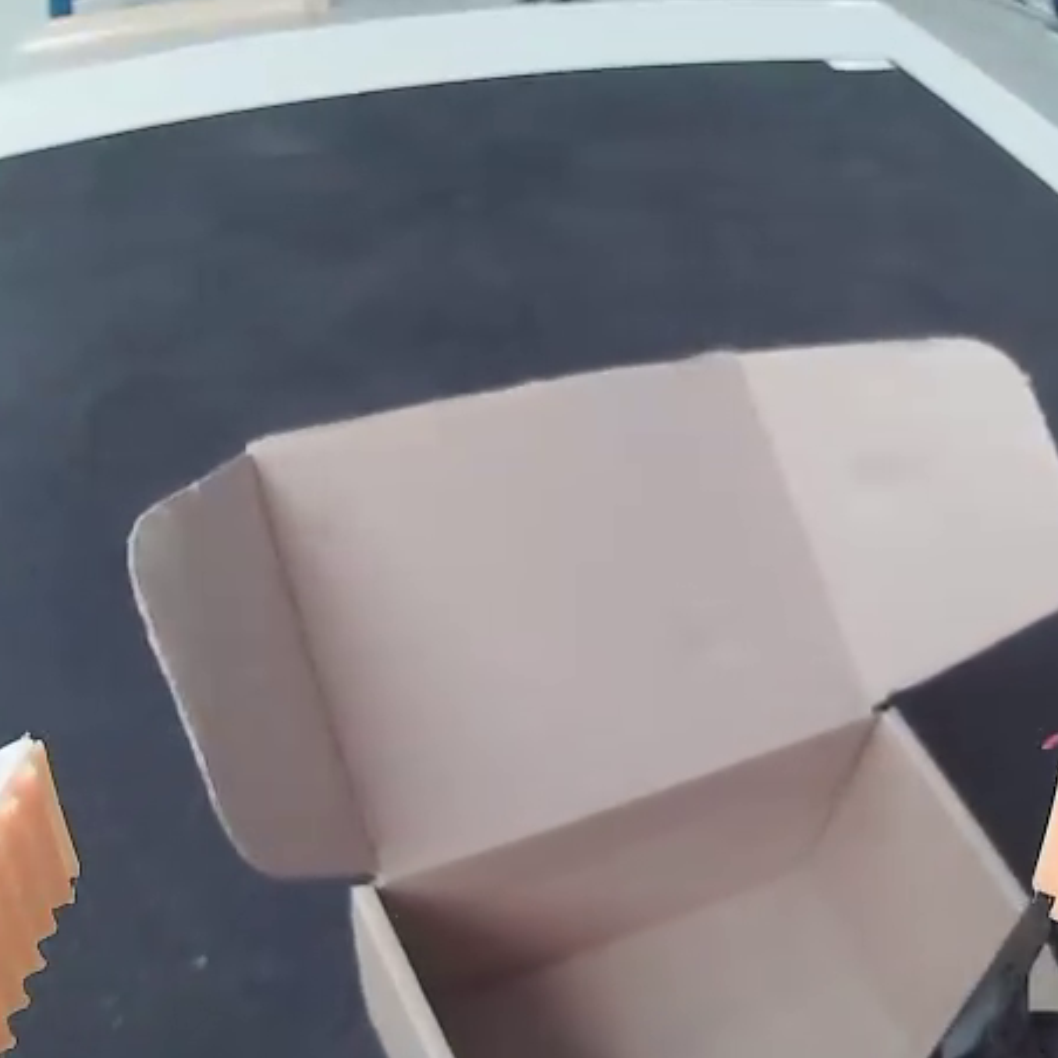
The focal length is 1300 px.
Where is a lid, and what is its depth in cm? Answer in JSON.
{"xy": [457, 626], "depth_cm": 35.7}
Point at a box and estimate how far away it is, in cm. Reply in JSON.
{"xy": [541, 658], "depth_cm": 36.3}
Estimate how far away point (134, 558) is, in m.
0.27
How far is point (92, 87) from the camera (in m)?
0.84
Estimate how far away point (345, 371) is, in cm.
62.0
